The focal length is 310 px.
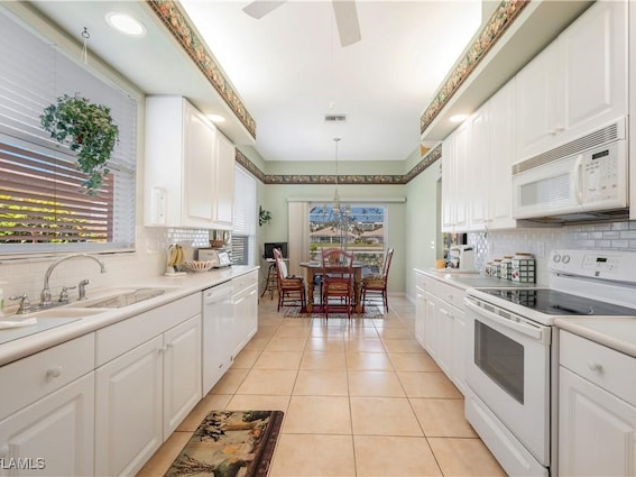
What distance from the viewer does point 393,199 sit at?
641 centimetres

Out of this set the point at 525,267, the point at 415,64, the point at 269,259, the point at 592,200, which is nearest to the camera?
the point at 592,200

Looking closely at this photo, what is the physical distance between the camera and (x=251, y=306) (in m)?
3.47

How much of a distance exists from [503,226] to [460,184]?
0.87 metres

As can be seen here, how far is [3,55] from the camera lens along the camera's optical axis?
1.52m

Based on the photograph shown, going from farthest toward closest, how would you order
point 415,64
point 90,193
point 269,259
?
point 269,259 > point 415,64 > point 90,193

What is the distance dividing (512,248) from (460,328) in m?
0.95

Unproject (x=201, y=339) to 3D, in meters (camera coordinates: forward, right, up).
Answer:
(2.16, -0.80, -0.70)

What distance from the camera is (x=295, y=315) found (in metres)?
4.77

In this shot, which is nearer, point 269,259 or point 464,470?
point 464,470

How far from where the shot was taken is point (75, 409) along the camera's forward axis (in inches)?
44.5

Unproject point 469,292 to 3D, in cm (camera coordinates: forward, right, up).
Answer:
(199, 100, -35)

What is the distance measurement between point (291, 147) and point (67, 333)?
5001 millimetres

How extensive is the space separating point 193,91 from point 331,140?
119 inches

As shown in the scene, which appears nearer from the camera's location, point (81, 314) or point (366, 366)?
point (81, 314)

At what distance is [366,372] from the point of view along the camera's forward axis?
110 inches

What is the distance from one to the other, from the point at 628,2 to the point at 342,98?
2.65 m

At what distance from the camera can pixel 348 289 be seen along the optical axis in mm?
4637

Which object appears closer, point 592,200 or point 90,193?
point 592,200

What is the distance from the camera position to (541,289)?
1.98 m

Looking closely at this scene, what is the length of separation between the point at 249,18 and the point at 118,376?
2.45 m

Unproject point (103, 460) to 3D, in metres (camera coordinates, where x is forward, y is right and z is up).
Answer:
(1.25, -0.85, -0.88)

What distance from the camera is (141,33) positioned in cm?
180
